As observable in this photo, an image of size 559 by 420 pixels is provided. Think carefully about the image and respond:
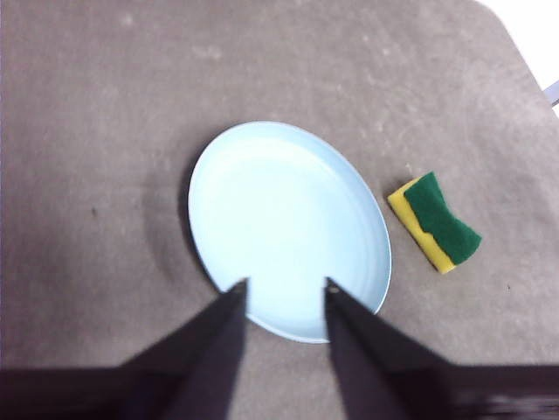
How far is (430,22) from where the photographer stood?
76.5cm

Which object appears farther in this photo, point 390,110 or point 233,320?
point 390,110

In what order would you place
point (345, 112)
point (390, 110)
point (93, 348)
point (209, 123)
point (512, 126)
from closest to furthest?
1. point (93, 348)
2. point (209, 123)
3. point (345, 112)
4. point (390, 110)
5. point (512, 126)

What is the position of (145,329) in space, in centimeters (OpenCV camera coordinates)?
(-9.3, 7.9, 26.3)

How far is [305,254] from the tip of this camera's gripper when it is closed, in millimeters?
223

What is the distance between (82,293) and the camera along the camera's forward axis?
0.831 feet

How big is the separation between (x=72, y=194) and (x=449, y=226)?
363mm

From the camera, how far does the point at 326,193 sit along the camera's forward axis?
40.1 centimetres

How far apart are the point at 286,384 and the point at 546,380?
10.62 inches

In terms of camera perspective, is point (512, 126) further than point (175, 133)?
Yes

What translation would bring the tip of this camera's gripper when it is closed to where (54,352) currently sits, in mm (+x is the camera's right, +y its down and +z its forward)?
(-135, 56, 100)

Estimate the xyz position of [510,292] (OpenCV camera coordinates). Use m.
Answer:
(0.288, 0.105, 0.512)

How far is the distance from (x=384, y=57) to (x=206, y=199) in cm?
42.8

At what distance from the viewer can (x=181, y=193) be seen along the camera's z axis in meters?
0.32

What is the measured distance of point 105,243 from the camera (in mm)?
274

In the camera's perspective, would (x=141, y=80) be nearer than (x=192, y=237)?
No

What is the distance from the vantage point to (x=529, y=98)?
88.0 cm

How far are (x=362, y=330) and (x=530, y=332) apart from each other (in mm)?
504

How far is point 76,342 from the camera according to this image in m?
0.24

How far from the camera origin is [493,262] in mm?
522

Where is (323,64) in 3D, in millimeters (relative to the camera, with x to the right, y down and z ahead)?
(48, -190, 516)

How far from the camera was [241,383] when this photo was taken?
0.28m

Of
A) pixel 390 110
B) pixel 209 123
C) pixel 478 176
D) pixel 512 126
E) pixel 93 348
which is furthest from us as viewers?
pixel 512 126

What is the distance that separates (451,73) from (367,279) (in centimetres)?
51.3

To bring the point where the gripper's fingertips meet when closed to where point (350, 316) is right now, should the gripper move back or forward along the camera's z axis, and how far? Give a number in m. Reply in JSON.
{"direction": "back", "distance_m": 0.024}

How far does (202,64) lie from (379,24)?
378mm

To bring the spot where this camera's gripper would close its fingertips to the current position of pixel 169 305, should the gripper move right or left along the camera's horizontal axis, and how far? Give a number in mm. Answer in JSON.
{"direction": "left", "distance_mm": 81}
